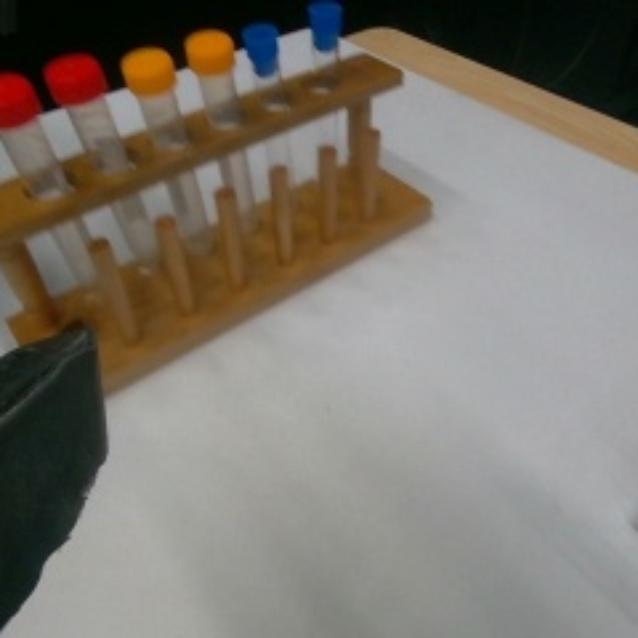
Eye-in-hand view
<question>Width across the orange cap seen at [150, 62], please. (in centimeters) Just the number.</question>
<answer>2.0</answer>
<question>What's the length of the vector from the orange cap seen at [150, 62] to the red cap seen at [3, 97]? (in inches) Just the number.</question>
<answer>2.3</answer>
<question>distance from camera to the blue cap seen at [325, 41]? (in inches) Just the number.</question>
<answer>11.6</answer>
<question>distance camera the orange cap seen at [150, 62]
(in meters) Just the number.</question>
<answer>0.237</answer>
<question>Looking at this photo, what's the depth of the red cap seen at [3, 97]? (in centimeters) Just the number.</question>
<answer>20.6</answer>
